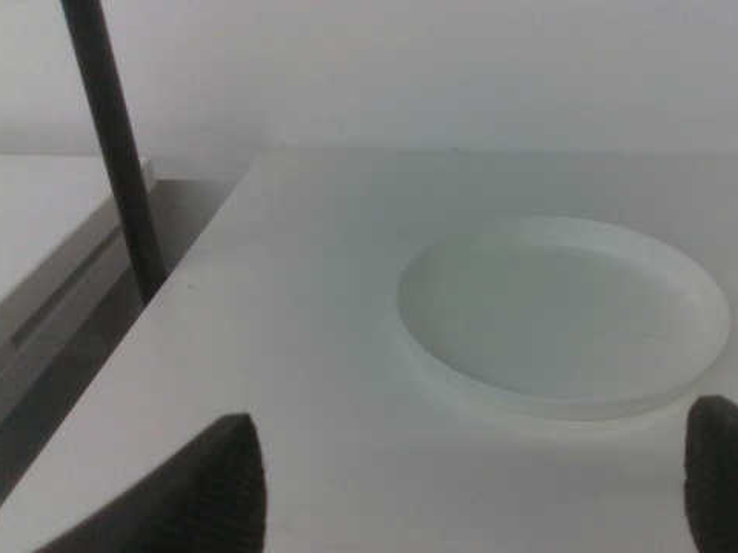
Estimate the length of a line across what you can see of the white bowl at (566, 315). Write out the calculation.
Physical span ≈ 18.0 cm
Edge pixels: (402, 317), (729, 317)
Apparent span = 729 - 402 = 327 px
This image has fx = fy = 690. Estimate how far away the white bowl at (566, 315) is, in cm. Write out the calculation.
Distance = focal length * physical span / apparent span = 690 * 18.0 / 327 = 38.0 cm
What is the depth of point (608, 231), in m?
0.461
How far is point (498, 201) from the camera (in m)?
0.544
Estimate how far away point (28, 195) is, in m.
0.543
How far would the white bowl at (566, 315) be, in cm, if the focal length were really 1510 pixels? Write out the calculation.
Distance = focal length * physical span / apparent span = 1510 * 18.0 / 327 = 83.1 cm
